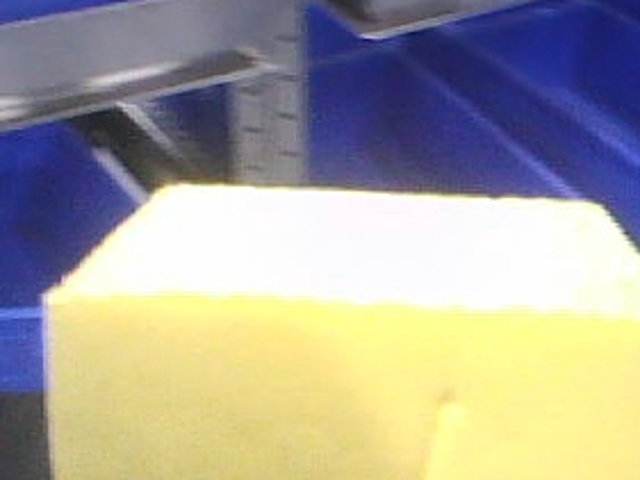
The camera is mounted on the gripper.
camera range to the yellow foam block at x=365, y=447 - 90 mm.
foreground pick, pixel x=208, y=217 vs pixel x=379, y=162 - Pixel x=208, y=217.
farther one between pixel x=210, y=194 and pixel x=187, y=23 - Pixel x=187, y=23.
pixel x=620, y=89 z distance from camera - 2051 mm.
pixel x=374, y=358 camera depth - 89 mm.
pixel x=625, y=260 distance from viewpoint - 105 mm.
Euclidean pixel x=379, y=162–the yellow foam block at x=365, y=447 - 1596 mm.
